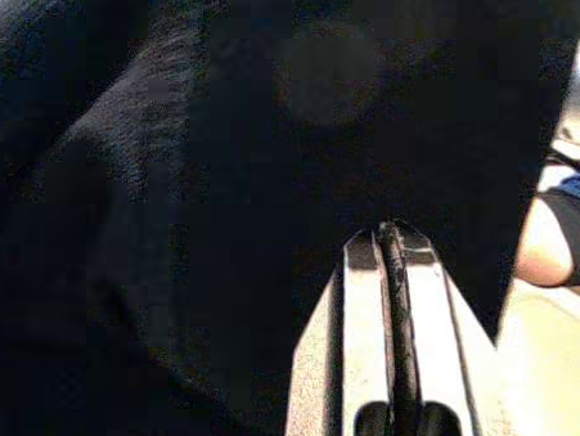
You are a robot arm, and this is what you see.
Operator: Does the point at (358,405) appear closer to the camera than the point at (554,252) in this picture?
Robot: Yes.
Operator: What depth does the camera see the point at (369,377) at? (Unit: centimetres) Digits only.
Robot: 6.6
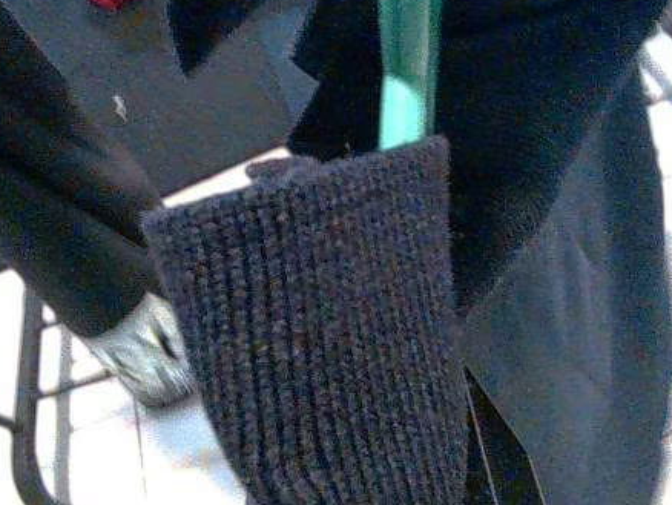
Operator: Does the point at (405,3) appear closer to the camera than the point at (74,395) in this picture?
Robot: Yes.
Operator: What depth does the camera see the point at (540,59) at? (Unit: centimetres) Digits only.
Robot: 9.3
